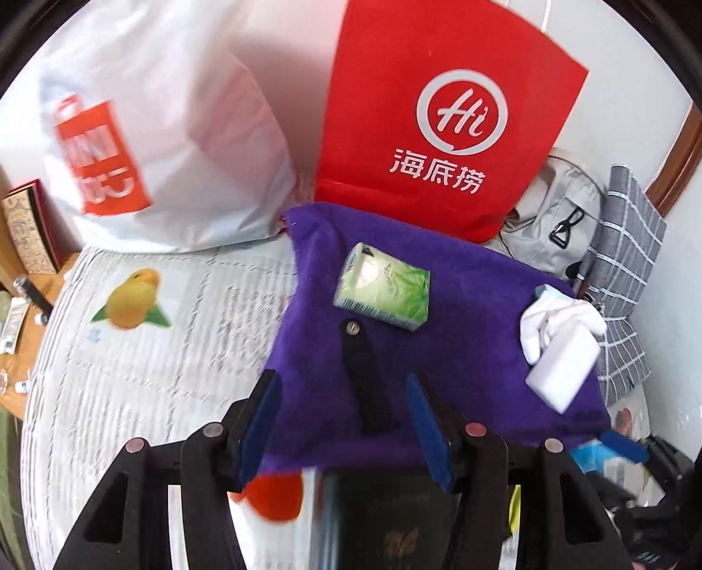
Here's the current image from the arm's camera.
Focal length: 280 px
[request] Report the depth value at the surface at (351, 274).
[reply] 215 millimeters
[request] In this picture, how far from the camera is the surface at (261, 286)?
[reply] 234 millimeters
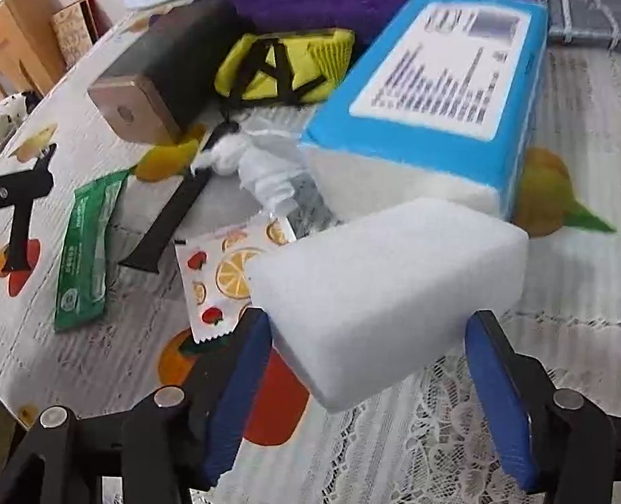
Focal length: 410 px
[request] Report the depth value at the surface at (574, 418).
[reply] 62 millimeters
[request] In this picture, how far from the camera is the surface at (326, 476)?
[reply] 153 millimeters
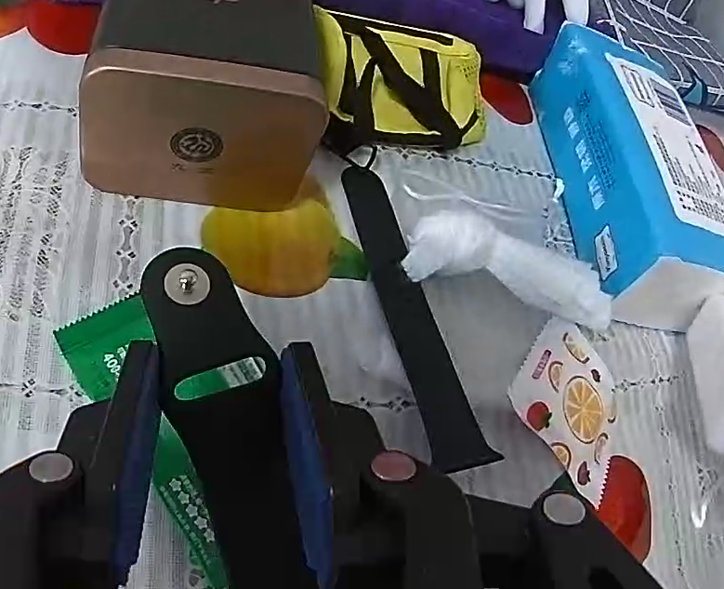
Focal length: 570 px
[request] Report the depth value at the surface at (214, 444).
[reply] 115 millimeters
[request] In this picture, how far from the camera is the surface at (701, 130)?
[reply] 424 millimeters
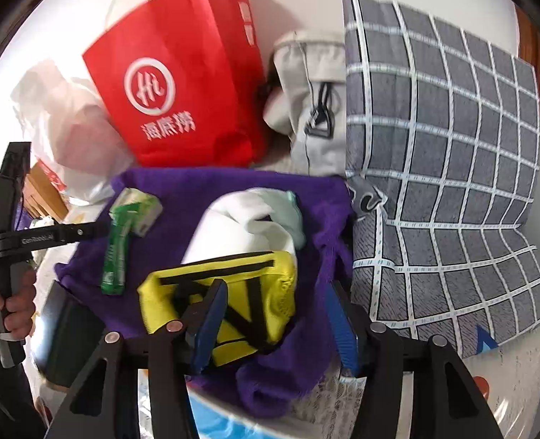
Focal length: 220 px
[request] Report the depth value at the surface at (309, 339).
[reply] 128 millimeters
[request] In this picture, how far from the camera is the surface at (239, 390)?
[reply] 101 millimeters
